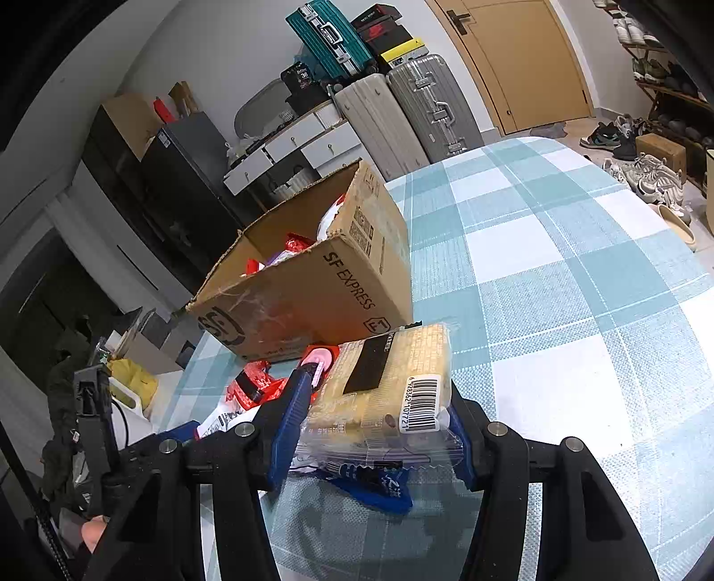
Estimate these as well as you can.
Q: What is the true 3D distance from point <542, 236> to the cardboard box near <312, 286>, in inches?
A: Best guess: 8.4 inches.
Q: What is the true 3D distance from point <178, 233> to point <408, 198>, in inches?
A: Best guess: 109.3 inches.
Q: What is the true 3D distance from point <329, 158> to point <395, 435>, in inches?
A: Best guess: 74.2 inches.
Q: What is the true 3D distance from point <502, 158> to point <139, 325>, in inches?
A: Best guess: 84.3 inches.
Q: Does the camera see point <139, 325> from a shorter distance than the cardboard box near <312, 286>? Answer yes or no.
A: no
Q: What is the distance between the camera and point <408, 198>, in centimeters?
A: I'd estimate 42.1 centimeters.
